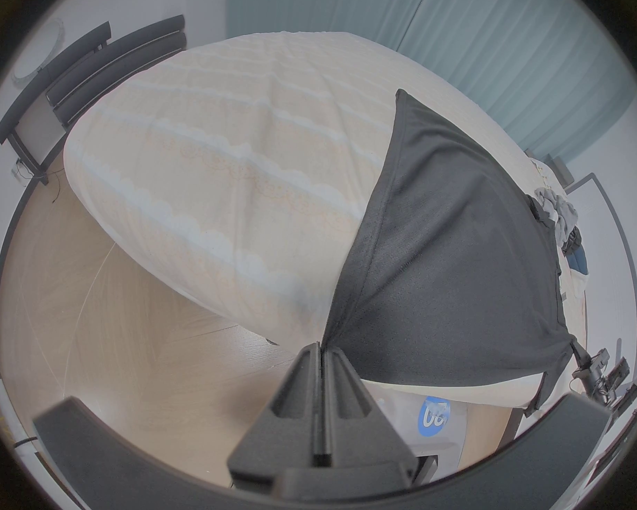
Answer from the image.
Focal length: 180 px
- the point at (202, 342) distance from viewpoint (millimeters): 428
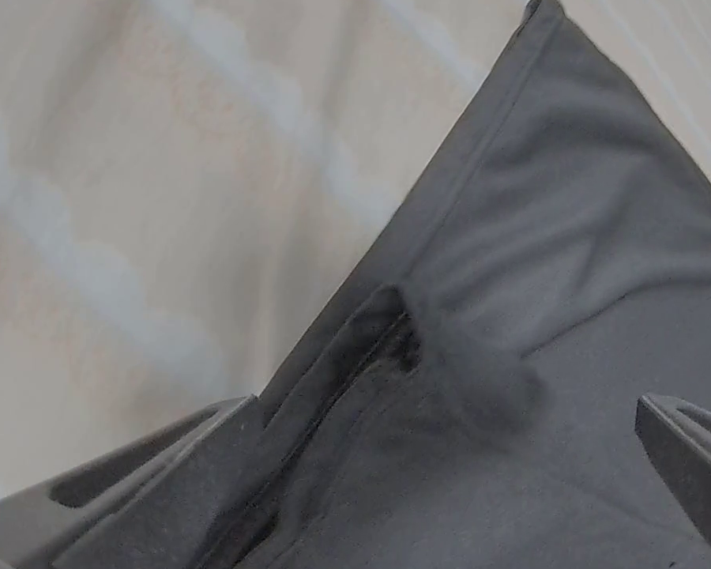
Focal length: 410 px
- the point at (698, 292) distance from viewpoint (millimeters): 196
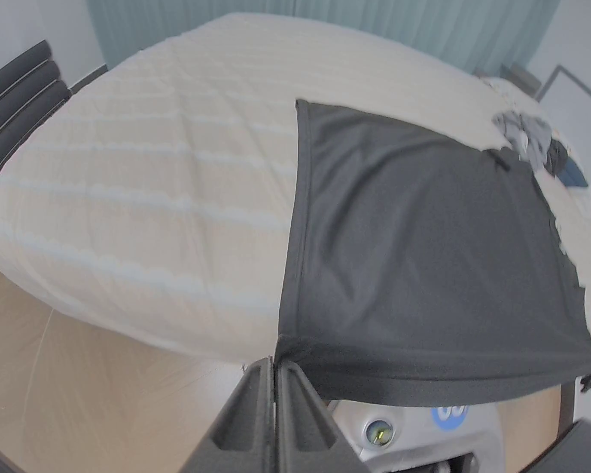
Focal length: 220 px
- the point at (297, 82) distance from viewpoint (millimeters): 376
